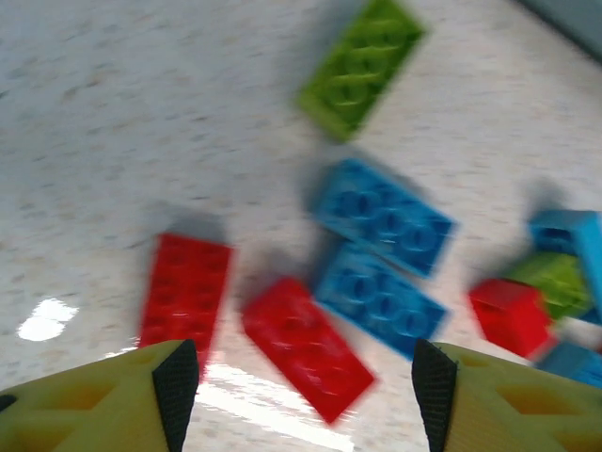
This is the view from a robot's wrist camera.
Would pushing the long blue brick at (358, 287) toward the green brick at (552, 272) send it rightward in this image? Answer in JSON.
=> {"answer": "yes"}
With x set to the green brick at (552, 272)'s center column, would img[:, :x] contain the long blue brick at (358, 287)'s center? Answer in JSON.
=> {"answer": "yes"}
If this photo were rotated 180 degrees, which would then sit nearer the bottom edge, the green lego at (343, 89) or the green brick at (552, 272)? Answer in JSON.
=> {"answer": "the green lego"}
